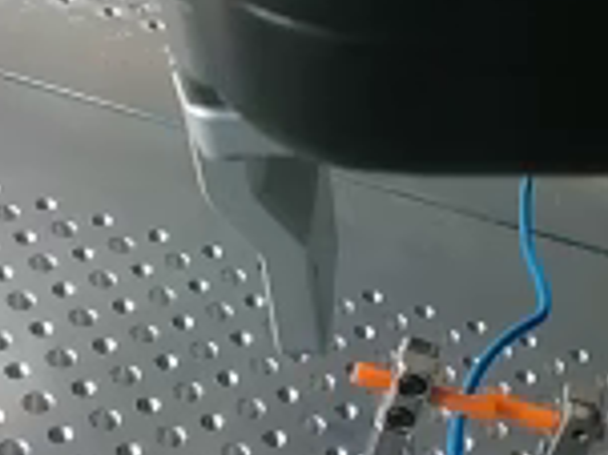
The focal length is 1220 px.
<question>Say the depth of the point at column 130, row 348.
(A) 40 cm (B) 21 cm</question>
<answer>A</answer>
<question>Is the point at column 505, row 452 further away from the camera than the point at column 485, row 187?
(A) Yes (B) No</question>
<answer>B</answer>
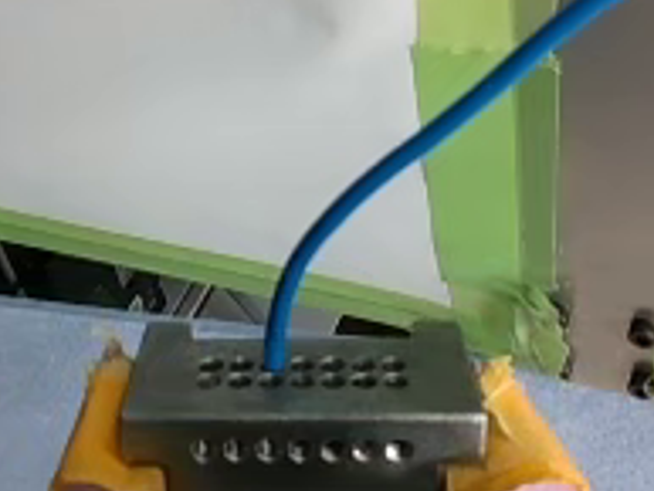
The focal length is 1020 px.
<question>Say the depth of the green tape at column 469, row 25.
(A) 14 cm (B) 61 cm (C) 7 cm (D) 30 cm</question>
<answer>D</answer>
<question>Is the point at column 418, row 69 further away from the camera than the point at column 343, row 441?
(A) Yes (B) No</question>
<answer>A</answer>
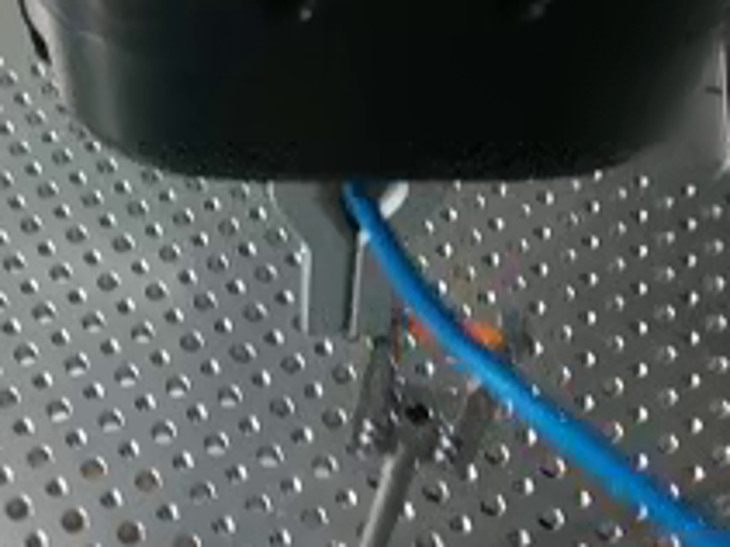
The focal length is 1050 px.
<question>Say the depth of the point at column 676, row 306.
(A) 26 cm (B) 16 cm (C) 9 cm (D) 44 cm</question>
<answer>D</answer>
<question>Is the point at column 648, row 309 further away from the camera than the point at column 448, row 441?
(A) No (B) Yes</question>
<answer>B</answer>
